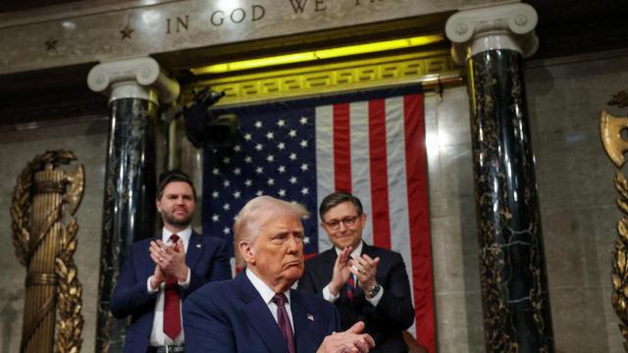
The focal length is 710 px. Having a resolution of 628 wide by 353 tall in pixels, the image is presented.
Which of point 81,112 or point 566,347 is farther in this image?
point 81,112

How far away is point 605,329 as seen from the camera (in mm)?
6270

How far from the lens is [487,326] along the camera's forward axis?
555 cm

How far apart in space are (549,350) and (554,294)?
1.20m

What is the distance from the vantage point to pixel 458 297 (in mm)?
6691

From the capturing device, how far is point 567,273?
255 inches

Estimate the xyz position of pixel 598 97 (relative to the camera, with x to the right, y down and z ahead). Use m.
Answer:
(2.72, -0.76, 6.82)

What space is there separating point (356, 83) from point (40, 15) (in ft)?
11.1

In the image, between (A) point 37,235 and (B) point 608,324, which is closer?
(B) point 608,324

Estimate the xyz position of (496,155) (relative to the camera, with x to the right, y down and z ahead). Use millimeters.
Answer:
(1492, -173, 5832)

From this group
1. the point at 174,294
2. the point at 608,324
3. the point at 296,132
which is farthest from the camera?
the point at 296,132

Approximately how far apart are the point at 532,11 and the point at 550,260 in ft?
7.41

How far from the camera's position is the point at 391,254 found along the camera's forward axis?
4.32 m

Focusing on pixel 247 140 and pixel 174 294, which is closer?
pixel 174 294

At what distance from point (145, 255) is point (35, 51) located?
3.74 metres

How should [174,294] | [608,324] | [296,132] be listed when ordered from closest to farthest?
[174,294], [608,324], [296,132]

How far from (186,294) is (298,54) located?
378 cm

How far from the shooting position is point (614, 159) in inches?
261

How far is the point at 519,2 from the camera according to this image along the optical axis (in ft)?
20.0

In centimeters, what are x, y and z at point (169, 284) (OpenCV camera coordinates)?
(-91, 68, 445)

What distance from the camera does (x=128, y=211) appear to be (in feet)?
21.6

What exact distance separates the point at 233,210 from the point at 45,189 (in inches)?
91.2

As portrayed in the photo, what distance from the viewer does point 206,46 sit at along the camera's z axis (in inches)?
273
